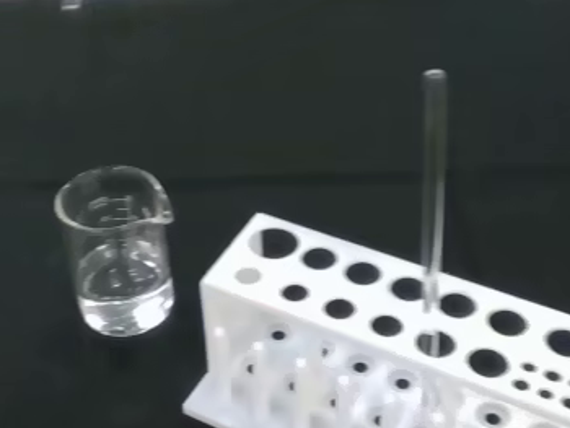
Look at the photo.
Query: Looking at this photo, what's the depth of the spot at (383, 178)?
Result: Depth: 800 mm.
Query: Let me know whether the rack at (406, 371) is farther from the camera than 300 mm.
Result: yes
Query: Between the rod at (430, 204) and the rack at (406, 371), how far is it?
Result: Around 104 mm, point to point.
Query: Please tell me the depth of the rod at (430, 204) as seen from the camera.
Result: That's 500 mm.
